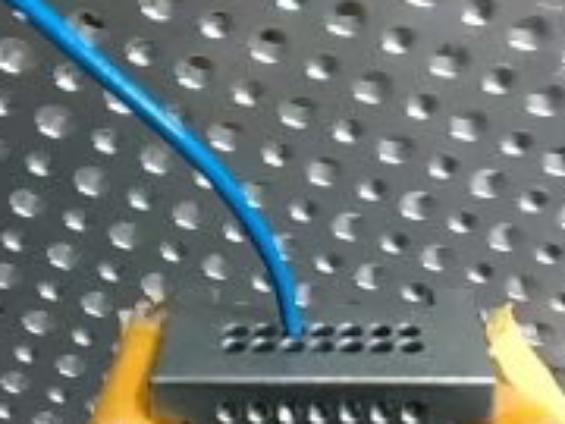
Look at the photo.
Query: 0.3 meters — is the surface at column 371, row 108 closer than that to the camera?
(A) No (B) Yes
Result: B
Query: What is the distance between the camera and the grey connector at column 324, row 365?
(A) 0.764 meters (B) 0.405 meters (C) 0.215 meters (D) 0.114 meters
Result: D
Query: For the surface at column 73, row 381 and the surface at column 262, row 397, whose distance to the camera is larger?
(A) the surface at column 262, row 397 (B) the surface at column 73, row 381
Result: B
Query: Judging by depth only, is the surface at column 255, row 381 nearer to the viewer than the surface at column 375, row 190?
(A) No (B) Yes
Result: B
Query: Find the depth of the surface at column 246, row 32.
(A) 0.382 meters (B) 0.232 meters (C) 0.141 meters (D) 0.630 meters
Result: B
